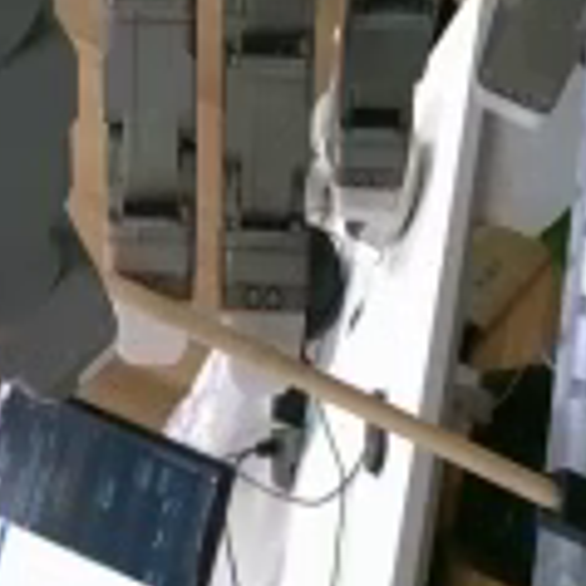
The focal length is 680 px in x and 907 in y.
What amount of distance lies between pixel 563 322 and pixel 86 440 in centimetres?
69.4

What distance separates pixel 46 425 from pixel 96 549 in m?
0.133

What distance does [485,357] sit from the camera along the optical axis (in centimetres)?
202.3

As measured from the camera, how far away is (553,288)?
1.767m

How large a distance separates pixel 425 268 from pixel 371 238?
0.099m

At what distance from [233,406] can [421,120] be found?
392mm

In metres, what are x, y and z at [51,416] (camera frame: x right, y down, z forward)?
(-0.310, 0.119, 0.848)

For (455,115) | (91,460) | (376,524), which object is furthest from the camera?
(91,460)

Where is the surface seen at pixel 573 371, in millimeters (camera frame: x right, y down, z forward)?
(106, 22, 264)

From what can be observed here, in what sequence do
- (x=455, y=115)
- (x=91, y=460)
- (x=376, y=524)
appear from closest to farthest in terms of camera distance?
(x=376, y=524), (x=455, y=115), (x=91, y=460)

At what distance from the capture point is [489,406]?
0.980 m

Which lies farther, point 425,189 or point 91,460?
point 91,460

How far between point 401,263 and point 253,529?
44.8 centimetres

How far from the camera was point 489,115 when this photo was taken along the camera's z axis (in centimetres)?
65.5

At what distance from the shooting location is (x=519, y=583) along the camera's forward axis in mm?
835

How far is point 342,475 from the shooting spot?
0.682 metres

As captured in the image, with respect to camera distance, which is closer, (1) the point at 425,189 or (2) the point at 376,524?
(2) the point at 376,524

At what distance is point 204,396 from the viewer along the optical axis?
36.39 inches

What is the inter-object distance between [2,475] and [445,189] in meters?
0.599

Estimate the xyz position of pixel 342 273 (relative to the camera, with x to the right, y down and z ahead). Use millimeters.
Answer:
(63, -20, 898)

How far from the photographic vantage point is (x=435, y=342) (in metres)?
0.578

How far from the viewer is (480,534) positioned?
37.80 inches
